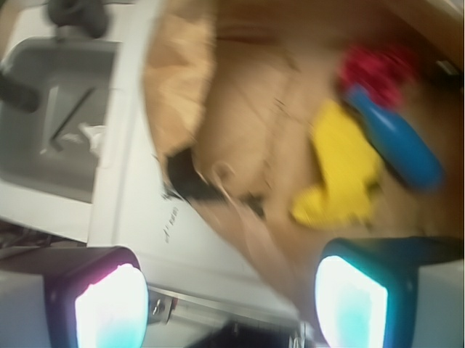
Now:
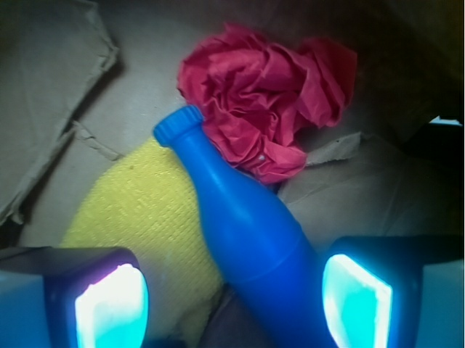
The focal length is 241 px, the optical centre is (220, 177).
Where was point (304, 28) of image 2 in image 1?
[390, 49]
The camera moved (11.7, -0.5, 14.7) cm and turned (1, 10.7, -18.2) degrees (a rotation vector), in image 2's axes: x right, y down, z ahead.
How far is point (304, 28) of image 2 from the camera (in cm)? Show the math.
Match in image 1: (390, 49)
Lens distortion: too large to triangulate
Depth by eye ≈ 10.1 cm
